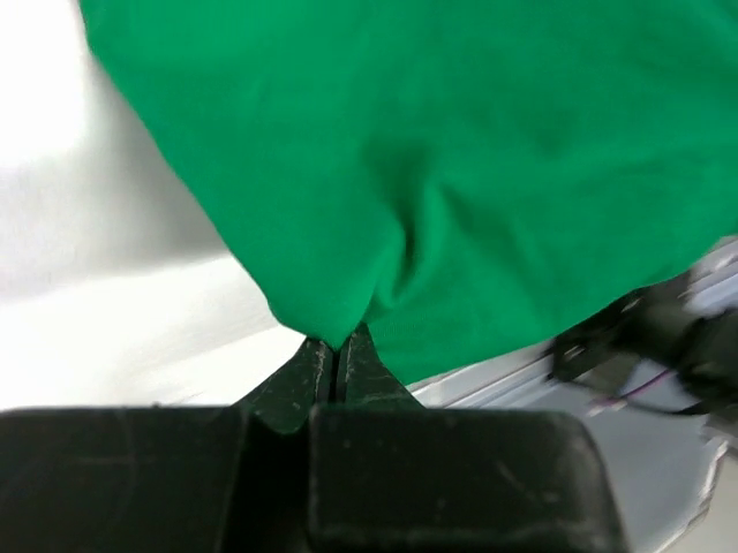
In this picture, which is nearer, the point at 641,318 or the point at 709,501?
the point at 641,318

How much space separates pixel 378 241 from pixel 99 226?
147mm

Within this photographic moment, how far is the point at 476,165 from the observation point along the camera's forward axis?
0.16m

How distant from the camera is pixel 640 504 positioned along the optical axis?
2.105ft

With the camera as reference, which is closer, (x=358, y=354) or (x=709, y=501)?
(x=358, y=354)

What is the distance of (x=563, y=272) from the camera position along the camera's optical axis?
0.506 ft

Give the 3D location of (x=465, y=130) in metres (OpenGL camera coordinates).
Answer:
(0.040, 0.057, -0.170)

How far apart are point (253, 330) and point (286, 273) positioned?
0.14 metres

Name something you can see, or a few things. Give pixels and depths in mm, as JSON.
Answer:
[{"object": "cloth", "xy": [462, 163], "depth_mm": 160}]

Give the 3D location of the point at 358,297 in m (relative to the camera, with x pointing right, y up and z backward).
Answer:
(-0.001, -0.005, -0.131)

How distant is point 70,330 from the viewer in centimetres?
21.9

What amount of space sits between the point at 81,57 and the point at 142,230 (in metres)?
0.08

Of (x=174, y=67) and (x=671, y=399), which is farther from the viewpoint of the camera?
(x=671, y=399)

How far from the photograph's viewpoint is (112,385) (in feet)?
0.78

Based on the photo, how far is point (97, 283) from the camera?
8.62 inches

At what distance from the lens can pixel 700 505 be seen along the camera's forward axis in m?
0.77

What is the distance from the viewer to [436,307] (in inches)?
5.89

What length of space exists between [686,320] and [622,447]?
0.24 meters
